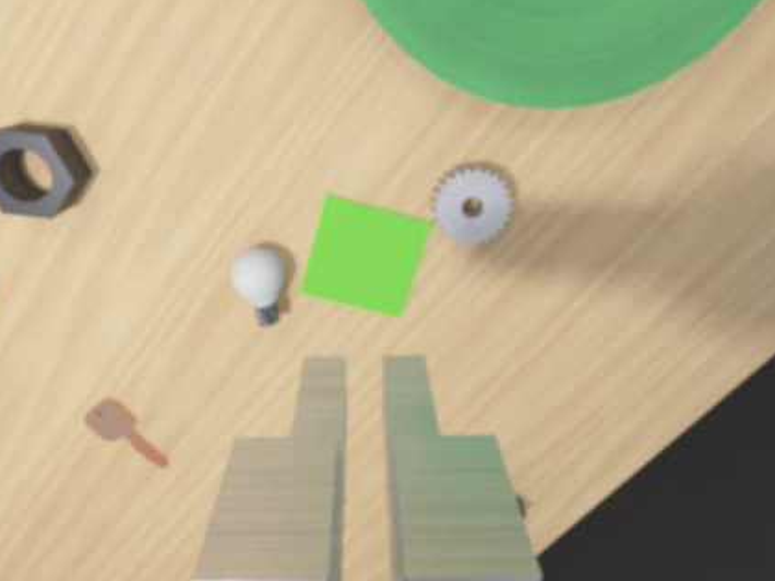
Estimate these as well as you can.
Distance from the fingertips to the nut located at column 11, row 177: 0.209 meters.
The in-plane displacement between the gripper axis and point column 47, row 452 amounts to 0.186 meters to the left and 0.138 meters down.
I need to move sideways to line up with the gear, and the move is 0.056 meters to the right.
The end effector points straight at the key after shifting 0.139 meters to the left and 0.117 meters down.
